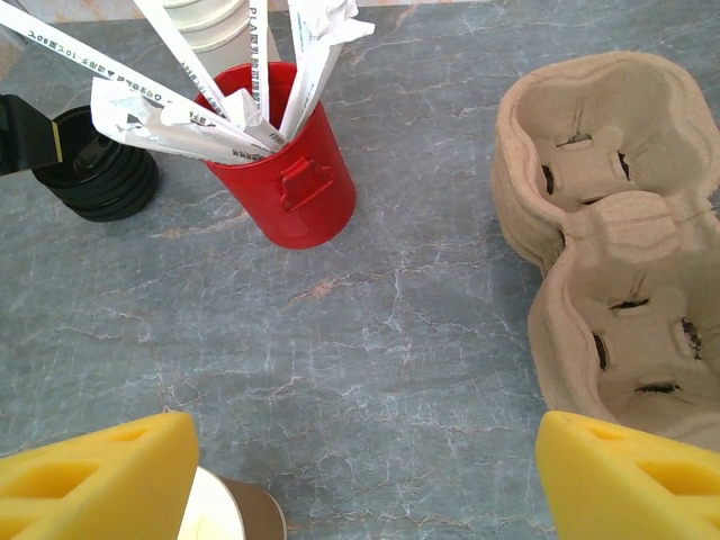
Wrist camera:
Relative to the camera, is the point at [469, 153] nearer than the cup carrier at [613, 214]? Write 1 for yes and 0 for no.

0

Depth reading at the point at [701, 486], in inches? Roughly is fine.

3

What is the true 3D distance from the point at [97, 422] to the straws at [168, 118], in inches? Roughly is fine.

11

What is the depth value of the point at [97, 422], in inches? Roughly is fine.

14

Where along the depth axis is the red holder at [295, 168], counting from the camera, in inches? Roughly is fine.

11

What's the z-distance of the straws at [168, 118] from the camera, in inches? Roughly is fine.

7

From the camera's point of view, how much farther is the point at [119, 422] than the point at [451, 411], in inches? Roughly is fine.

2

